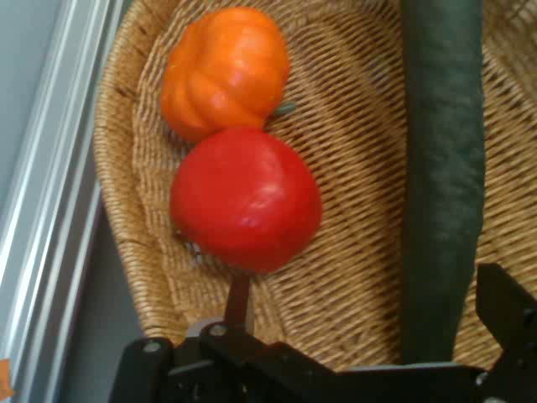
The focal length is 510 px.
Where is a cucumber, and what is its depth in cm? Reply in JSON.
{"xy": [441, 169], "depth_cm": 23.0}
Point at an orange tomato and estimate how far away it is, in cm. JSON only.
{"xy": [224, 70], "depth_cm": 26.8}
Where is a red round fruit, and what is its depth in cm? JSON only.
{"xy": [245, 200], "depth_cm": 24.5}
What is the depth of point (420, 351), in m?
0.236
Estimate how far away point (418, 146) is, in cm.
23.9
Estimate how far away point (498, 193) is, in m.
0.266
